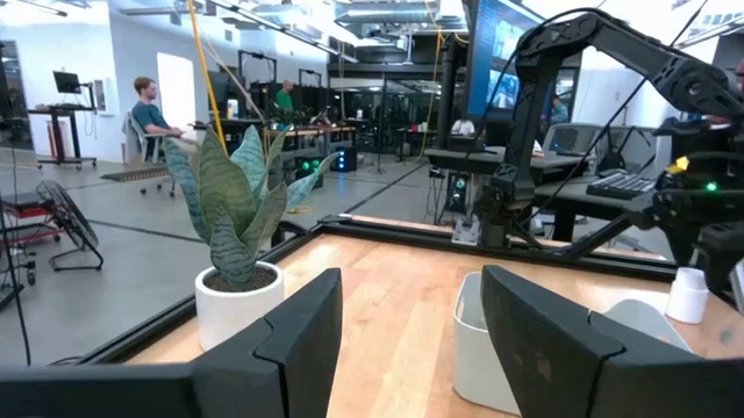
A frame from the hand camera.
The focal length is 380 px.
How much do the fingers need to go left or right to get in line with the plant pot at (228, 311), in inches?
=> Left 6.3 inches
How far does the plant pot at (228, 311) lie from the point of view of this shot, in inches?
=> 15.0 inches
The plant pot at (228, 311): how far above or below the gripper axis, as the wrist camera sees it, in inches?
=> Down 6.7 inches
